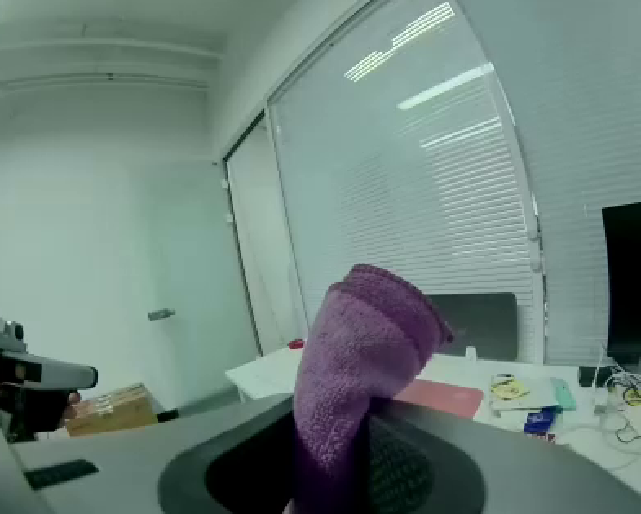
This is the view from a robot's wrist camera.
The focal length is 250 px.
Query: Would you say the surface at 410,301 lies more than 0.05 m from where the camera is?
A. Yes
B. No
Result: A
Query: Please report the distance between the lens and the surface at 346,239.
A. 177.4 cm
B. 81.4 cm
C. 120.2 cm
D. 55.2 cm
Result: C
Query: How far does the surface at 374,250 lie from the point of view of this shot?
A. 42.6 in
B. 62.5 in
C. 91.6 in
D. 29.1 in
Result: A
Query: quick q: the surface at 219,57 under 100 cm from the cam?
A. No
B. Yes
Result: A
